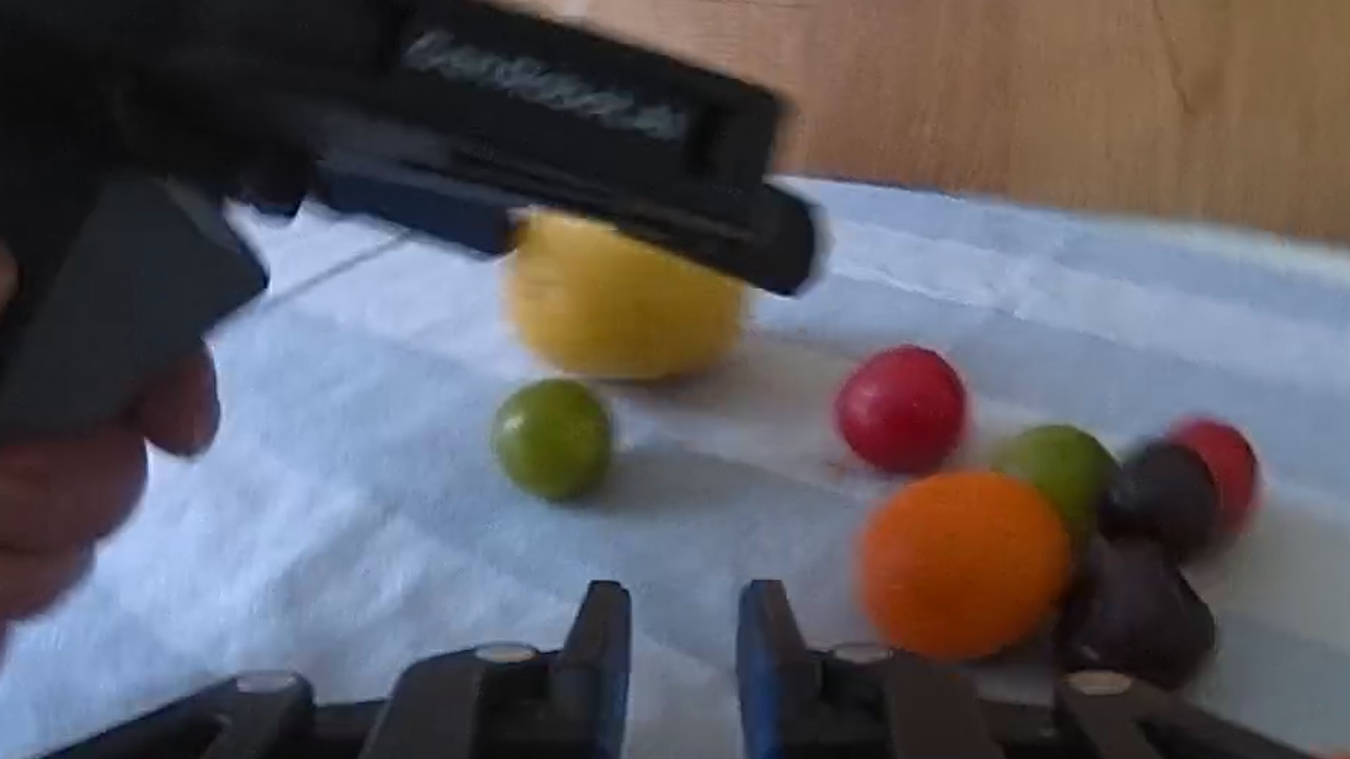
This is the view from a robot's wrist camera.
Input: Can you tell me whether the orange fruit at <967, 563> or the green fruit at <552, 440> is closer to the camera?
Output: The orange fruit.
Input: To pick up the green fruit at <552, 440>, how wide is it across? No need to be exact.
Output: About 28 mm.
